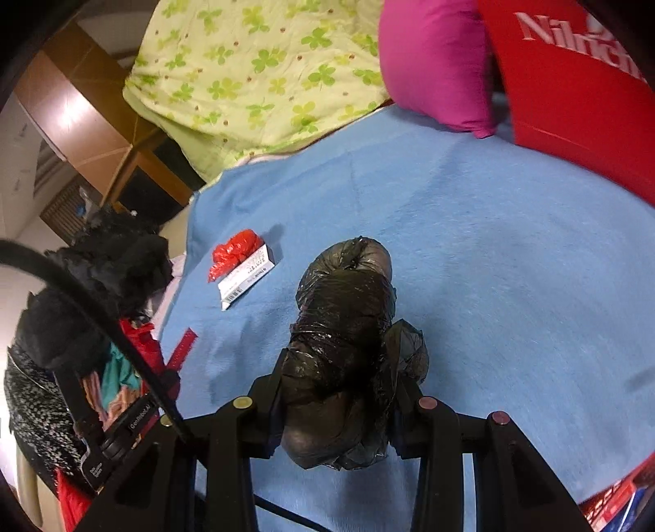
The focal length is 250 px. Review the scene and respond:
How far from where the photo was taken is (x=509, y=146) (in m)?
0.234

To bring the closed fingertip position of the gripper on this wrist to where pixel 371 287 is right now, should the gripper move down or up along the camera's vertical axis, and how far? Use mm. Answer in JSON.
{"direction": "up", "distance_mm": 37}

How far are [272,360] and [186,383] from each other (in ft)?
0.653

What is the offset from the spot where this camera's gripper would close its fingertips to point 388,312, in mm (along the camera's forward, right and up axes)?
(1, 29, 24)

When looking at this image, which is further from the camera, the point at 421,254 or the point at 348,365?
the point at 421,254

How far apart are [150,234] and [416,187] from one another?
942 millimetres

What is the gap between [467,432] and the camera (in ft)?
0.212

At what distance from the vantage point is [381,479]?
0.473 ft

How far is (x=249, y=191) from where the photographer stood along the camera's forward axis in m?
0.590

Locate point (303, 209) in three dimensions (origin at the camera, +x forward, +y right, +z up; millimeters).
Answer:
(404, -46, 133)

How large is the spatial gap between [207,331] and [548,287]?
1.485 ft

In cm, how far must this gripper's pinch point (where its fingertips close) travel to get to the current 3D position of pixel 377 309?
3.5

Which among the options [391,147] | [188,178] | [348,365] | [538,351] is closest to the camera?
[348,365]

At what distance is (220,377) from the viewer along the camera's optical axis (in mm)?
302

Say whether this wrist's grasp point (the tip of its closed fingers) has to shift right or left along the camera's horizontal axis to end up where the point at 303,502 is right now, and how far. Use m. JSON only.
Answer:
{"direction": "left", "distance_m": 0.025}

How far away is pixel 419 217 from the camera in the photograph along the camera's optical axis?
0.820ft

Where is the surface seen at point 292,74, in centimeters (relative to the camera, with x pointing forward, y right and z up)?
(62.7, -13.2, 74.0)

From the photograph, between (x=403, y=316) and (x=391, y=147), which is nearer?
(x=403, y=316)

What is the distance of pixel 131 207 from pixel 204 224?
67.5 centimetres

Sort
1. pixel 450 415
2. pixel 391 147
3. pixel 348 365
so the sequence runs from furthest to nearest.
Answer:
pixel 391 147
pixel 348 365
pixel 450 415

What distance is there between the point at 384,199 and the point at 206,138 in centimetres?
95.2

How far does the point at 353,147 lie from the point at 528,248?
40.1cm

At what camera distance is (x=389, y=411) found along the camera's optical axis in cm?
9.1

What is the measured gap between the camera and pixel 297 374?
10.1 centimetres

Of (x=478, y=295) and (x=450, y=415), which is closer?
(x=450, y=415)

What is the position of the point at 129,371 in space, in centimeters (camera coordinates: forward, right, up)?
(48.2, -53.5, -21.8)

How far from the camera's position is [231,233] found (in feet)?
1.812
